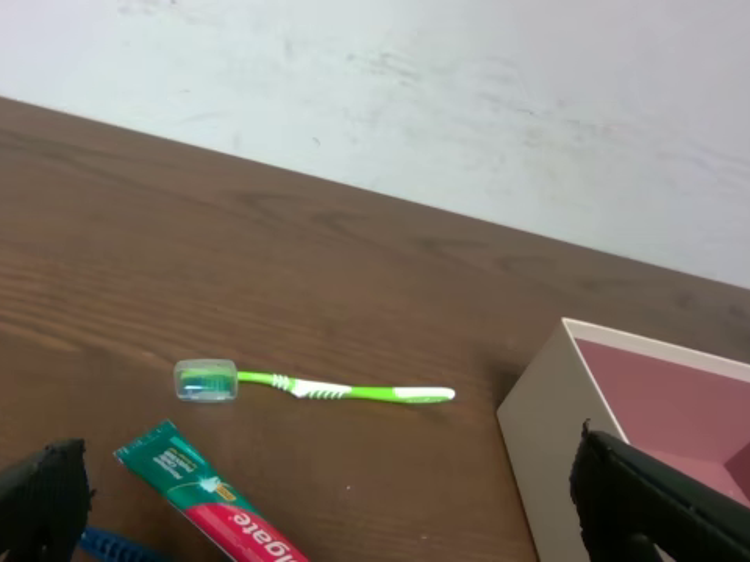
shift to point the fingers at the blue ribbed handle: 98 millimeters to the left and 129 millimeters down
tool tip to the red-green toothpaste tube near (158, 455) along axis: 122 millimeters
the green toothbrush near (208, 377) distance (gripper tips): 223 millimeters
remaining stroke from the jaw tips to the blue ribbed handle: 81 millimeters
the box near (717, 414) depth along approach from the jaw tips: 203 millimeters
side shift to align with the red-green toothpaste tube: 83 millimeters to the left
